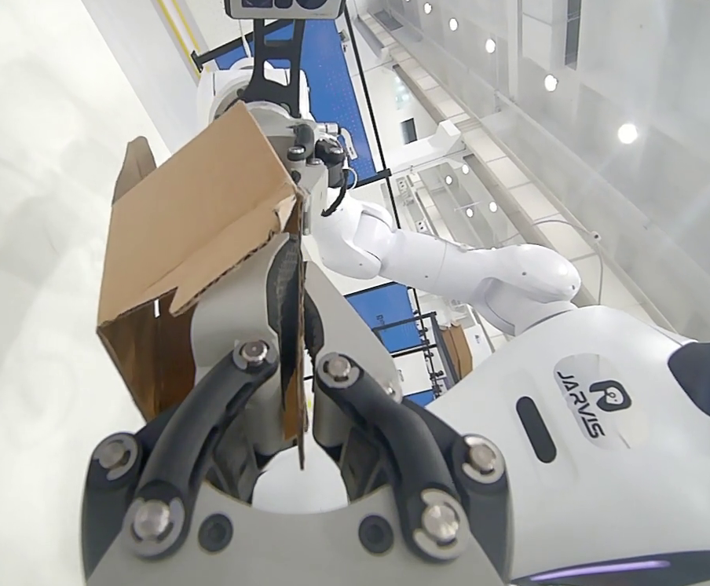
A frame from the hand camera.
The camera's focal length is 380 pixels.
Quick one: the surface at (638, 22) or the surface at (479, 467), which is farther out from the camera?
the surface at (638, 22)

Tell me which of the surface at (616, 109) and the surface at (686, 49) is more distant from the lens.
the surface at (616, 109)

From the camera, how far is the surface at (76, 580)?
around 0.26 m

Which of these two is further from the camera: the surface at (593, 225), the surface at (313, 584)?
the surface at (593, 225)

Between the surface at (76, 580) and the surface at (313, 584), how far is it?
around 0.34 m

